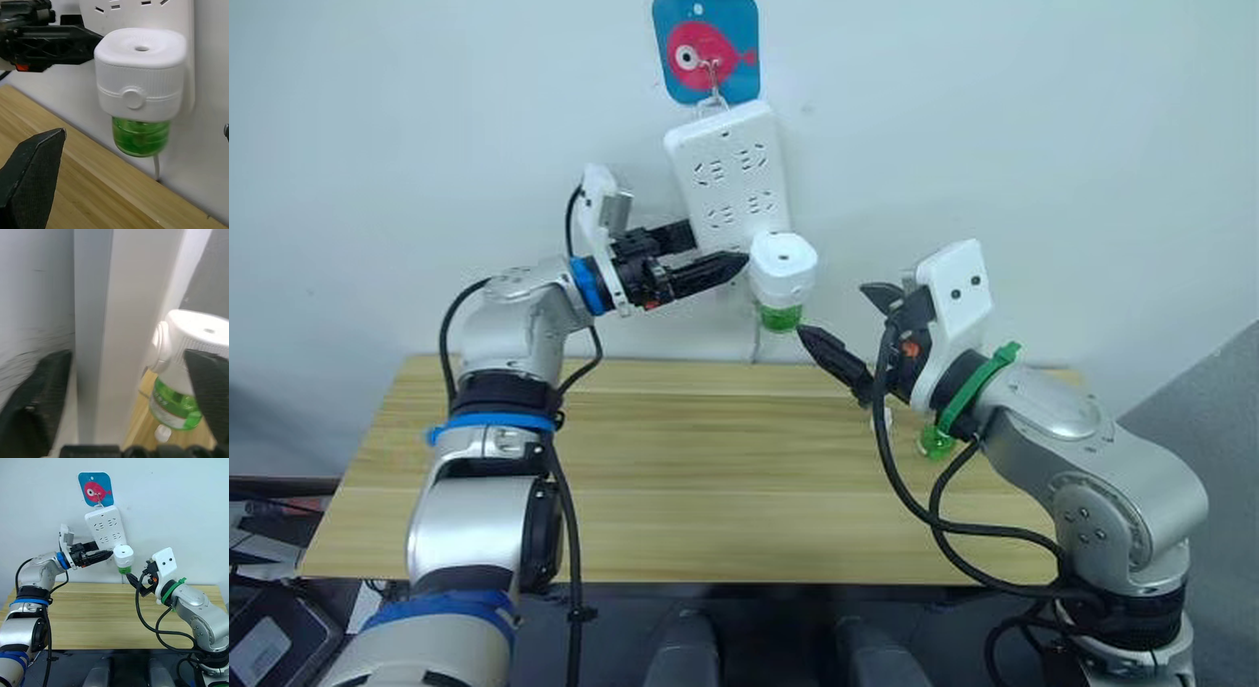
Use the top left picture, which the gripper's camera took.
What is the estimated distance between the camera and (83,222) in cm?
33.9

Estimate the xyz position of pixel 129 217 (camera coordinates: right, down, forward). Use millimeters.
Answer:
(23, 149, 336)

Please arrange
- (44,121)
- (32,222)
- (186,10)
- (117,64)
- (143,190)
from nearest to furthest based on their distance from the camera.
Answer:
(32,222) → (117,64) → (186,10) → (143,190) → (44,121)

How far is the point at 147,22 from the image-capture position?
178 millimetres

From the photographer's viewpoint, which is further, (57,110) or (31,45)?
(57,110)

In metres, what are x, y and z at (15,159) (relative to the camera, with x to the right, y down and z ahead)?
(-0.031, 0.014, 0.074)

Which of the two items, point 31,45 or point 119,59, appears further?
point 31,45

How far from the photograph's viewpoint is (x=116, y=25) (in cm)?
18.8

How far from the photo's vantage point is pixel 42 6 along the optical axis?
216 millimetres

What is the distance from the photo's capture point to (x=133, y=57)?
0.13m

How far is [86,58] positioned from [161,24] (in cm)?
6.5

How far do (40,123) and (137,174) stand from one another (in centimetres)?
24.9

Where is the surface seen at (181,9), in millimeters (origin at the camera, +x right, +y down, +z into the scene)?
(50, -78, 166)

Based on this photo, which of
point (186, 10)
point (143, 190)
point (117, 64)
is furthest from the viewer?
point (143, 190)

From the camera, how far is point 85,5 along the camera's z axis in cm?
18.8

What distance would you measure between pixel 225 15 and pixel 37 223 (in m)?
0.20

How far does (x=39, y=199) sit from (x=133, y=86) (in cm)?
8.0

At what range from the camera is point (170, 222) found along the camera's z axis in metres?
0.33

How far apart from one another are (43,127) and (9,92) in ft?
0.68

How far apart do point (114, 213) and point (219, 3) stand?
299 millimetres

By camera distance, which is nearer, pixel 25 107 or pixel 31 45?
pixel 31 45

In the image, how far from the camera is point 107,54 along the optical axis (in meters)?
0.14

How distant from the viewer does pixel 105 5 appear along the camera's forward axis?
0.600ft
